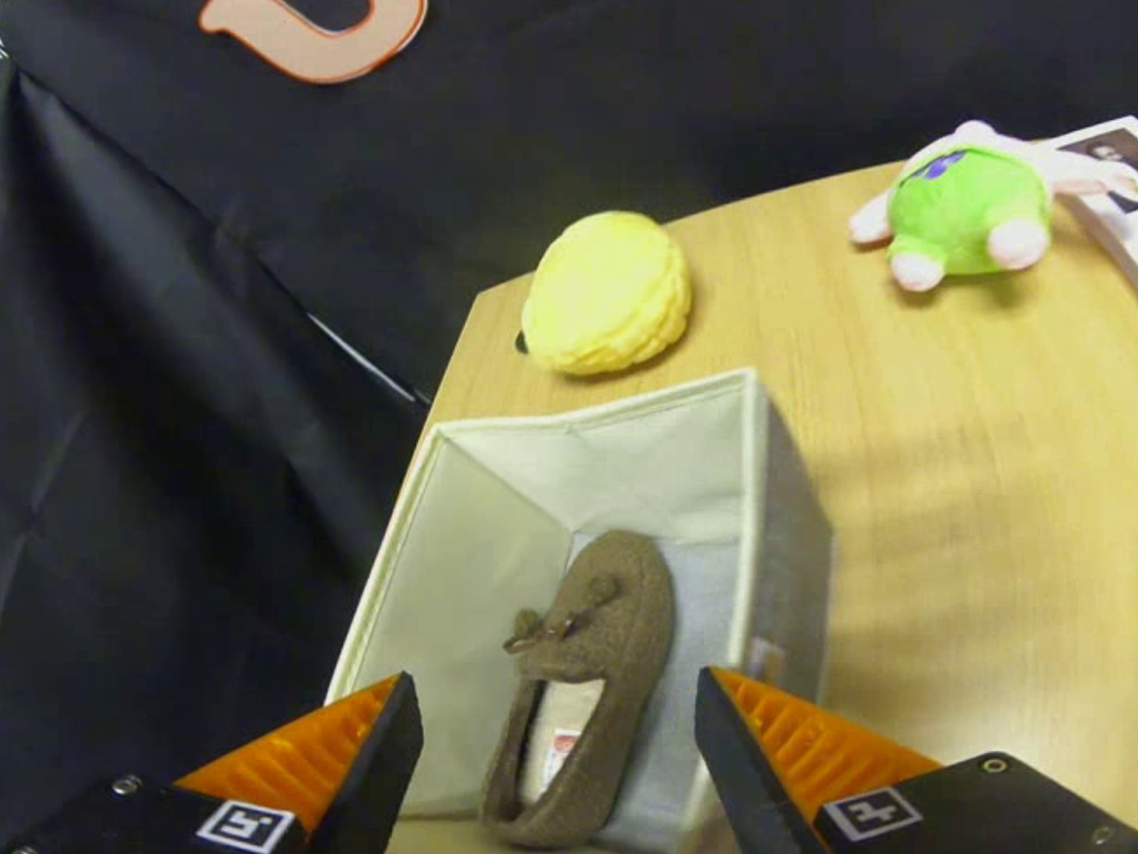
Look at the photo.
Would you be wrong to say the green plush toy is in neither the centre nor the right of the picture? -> yes
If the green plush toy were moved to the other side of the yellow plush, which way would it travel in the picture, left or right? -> left
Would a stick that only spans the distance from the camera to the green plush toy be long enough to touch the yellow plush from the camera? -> no
